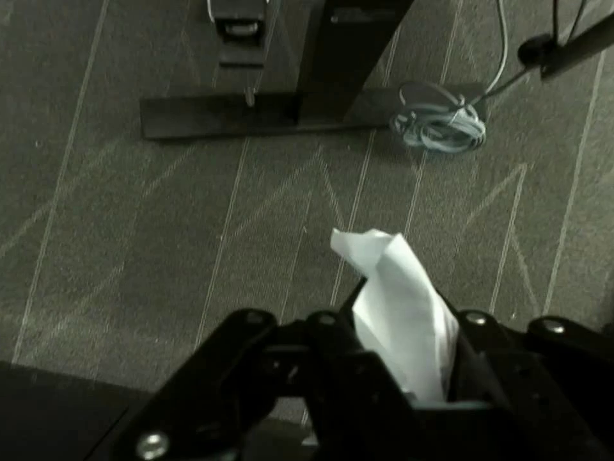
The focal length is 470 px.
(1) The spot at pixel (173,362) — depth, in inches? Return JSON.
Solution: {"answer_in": 33.8}
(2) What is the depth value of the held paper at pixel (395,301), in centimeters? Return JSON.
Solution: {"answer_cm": 12.3}
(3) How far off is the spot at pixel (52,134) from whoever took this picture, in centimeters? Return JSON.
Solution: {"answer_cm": 85.1}
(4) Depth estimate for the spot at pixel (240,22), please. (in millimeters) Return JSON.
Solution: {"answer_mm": 201}
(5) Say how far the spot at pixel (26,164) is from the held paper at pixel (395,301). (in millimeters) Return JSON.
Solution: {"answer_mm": 907}
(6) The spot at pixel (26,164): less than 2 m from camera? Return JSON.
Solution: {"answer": true}
